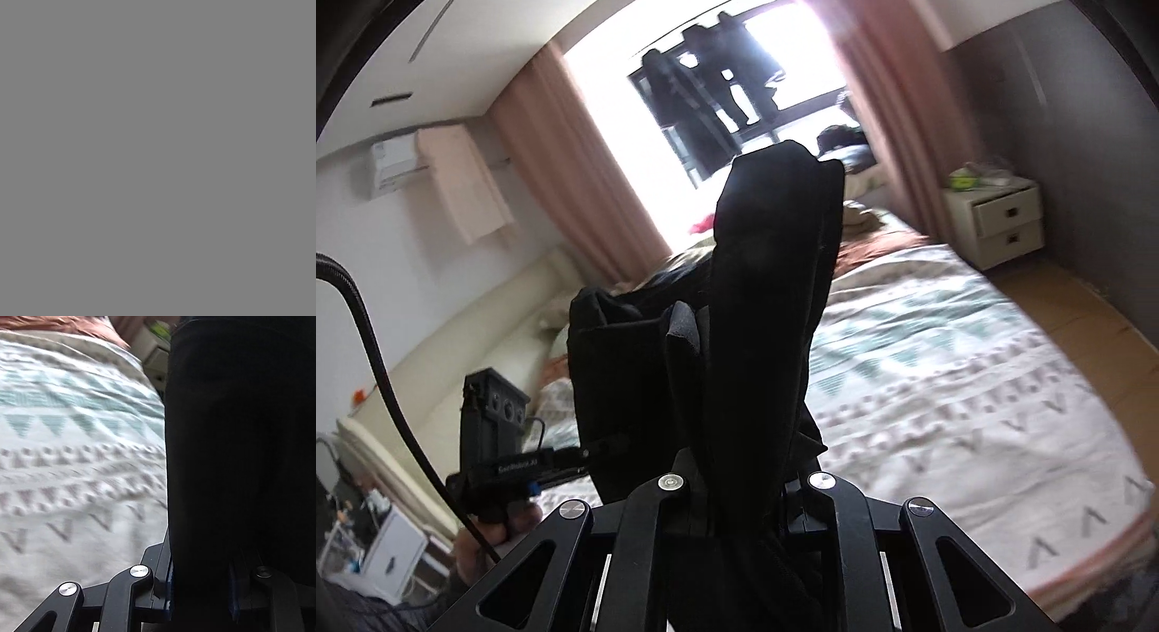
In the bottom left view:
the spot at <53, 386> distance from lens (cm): 54.4
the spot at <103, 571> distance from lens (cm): 35.5
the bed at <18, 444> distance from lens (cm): 40.2
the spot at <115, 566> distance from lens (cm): 36.9
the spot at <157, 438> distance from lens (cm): 67.9
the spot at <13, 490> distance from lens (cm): 34.8
